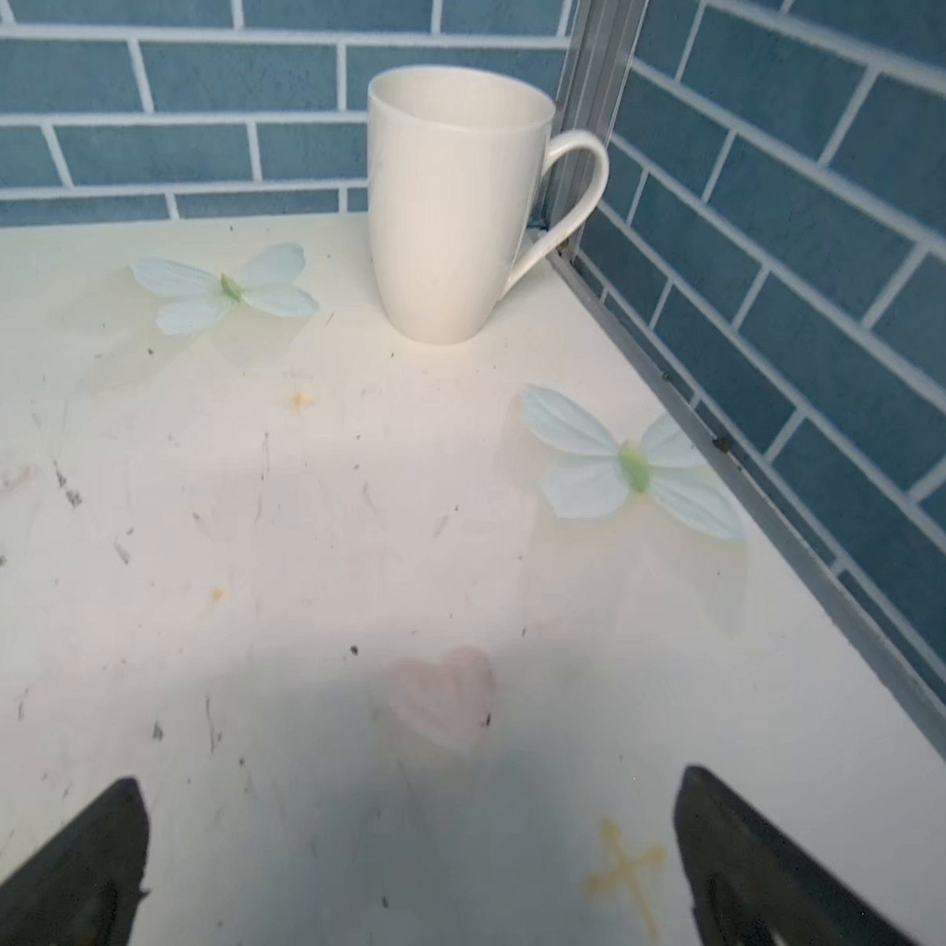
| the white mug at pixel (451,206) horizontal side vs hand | right |
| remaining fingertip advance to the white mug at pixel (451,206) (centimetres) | 21.2 |
